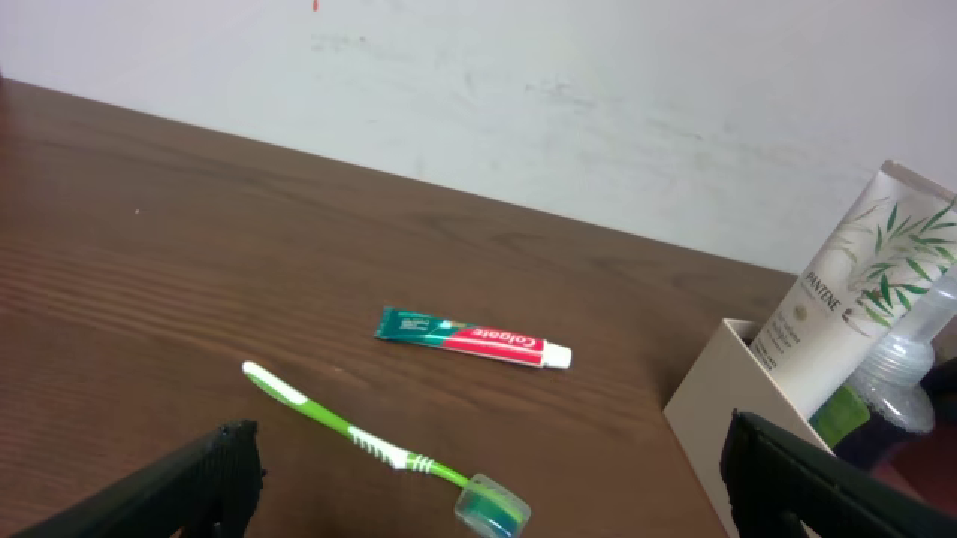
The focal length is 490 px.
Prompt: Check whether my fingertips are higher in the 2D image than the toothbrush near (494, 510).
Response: Yes

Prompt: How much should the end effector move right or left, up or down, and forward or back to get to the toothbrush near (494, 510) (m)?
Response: 0.007 meters to the right / 0.151 meters down / 0.100 meters forward

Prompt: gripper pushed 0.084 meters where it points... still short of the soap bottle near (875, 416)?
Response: Yes

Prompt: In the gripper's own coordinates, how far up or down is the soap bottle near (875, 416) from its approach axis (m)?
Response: 0.114 meters down

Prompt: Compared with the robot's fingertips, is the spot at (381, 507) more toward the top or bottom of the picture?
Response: Bottom

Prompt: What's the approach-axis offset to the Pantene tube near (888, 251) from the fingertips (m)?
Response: 0.146 meters

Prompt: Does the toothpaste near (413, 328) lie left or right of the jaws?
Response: Left

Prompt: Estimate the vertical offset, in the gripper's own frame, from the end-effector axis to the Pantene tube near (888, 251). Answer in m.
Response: 0.024 meters down

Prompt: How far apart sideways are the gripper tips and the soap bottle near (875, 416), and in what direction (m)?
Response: 0.214 meters to the right

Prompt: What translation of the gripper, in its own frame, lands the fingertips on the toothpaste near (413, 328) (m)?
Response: 0.051 meters to the left / 0.126 meters down / 0.235 meters forward

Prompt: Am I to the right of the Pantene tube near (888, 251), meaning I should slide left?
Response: No

